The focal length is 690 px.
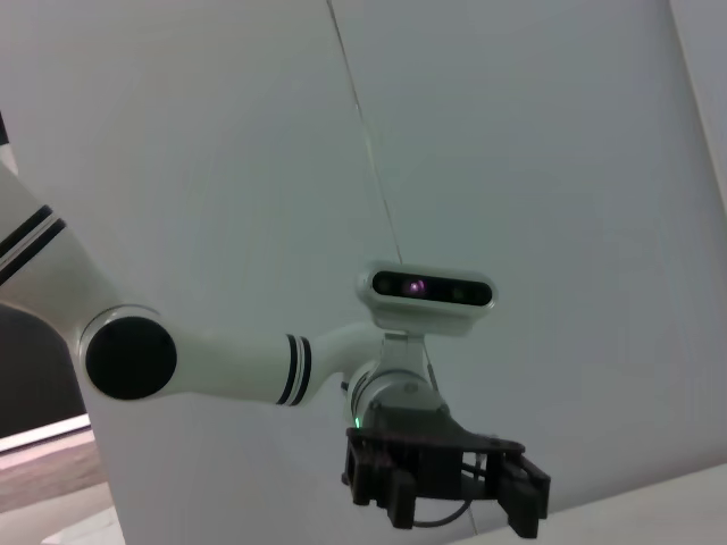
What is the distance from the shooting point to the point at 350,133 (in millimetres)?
817

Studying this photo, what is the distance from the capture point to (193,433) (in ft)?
2.62

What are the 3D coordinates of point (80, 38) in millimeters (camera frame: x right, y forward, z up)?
(-338, 808, 275)

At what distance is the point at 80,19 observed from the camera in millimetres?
807

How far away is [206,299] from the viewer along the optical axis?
2.692 ft

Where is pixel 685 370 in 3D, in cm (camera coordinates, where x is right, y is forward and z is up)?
(37.0, 81.7, -11.4)

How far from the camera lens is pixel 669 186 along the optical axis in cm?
82.8

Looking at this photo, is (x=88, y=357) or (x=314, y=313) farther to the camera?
(x=314, y=313)

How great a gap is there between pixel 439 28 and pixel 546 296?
1.120ft

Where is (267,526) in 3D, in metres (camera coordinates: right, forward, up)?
(-0.120, 0.801, -0.292)

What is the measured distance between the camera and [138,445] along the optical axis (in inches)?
31.37

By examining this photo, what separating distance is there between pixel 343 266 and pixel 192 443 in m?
0.27

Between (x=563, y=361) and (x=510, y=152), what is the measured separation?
25.6 cm

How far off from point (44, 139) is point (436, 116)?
45.8 centimetres

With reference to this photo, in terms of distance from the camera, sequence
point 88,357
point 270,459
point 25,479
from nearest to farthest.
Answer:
1. point 88,357
2. point 270,459
3. point 25,479

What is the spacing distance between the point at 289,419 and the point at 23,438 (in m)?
1.32

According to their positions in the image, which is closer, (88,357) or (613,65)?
(88,357)

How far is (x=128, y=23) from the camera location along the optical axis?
809 mm

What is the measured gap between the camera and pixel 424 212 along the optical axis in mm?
820

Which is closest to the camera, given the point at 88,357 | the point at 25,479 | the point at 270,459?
the point at 88,357

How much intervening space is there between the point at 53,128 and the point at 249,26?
25.6 cm

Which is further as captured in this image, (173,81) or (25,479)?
(25,479)

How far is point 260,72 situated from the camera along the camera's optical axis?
81.3cm
